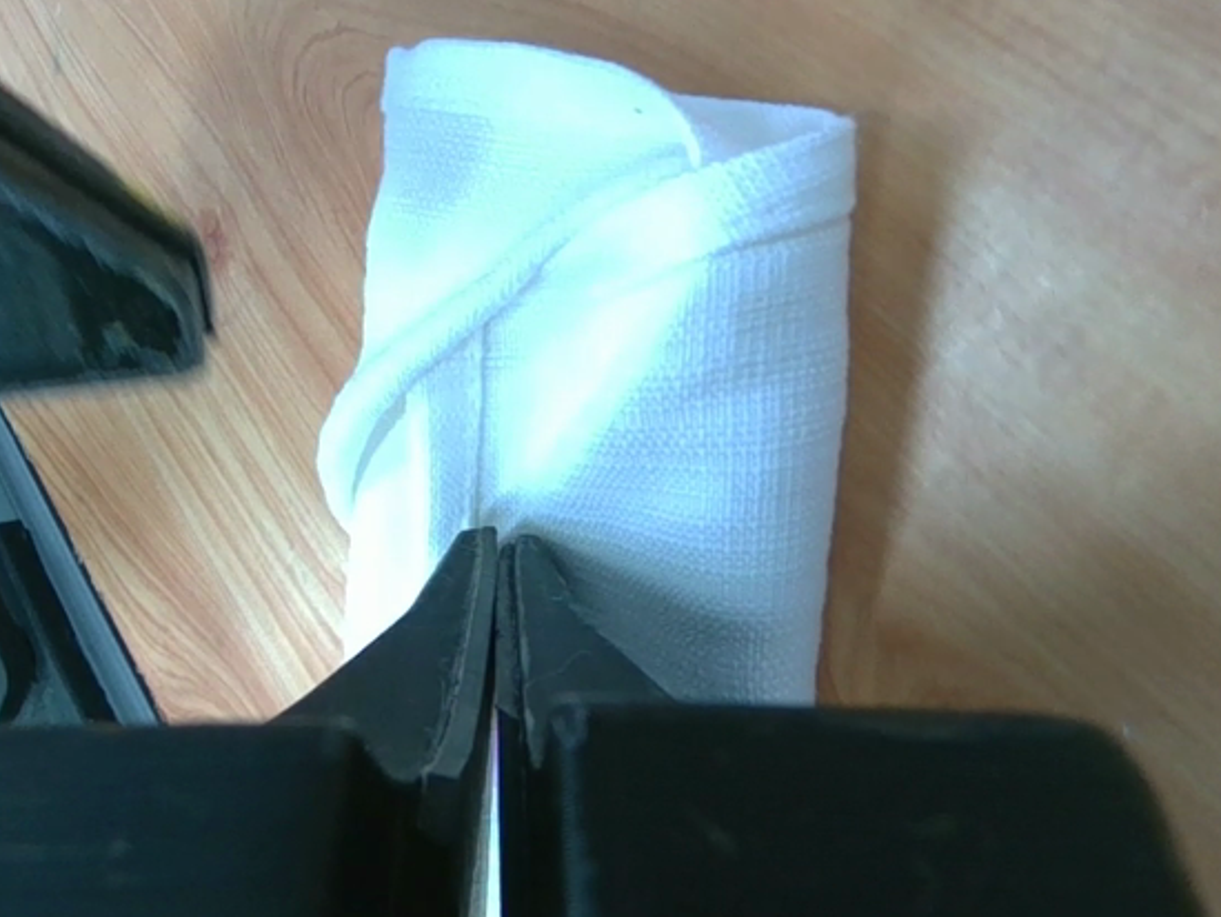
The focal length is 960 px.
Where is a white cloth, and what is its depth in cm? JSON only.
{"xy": [589, 400], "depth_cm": 12.7}
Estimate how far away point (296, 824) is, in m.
0.033
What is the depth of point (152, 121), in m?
0.227
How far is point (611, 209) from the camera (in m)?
0.124
